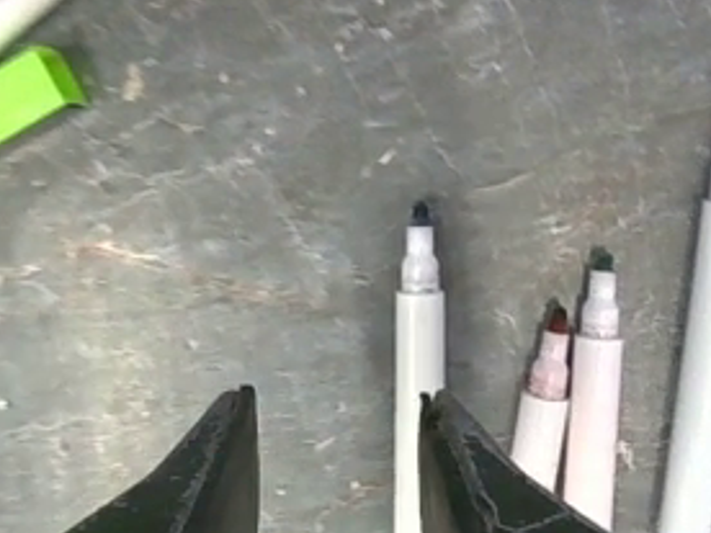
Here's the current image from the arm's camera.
Point <297, 307> is at a depth of 7.7 inches.
Point <289, 420> is at a depth of 7.8 inches.
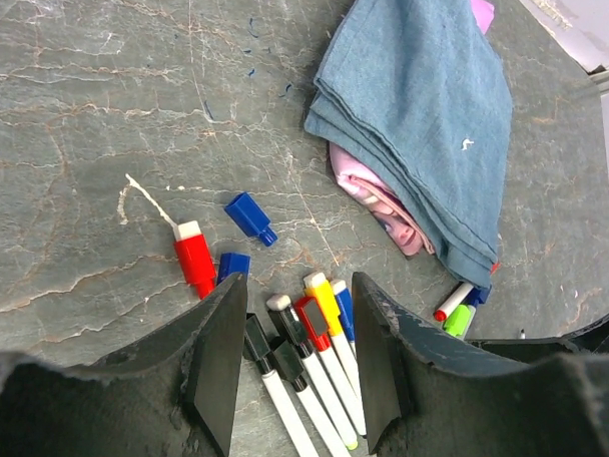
Point <258, 38> is at a depth of 9.9 inches.
Point <385, 368> is at a depth of 3.4 inches.
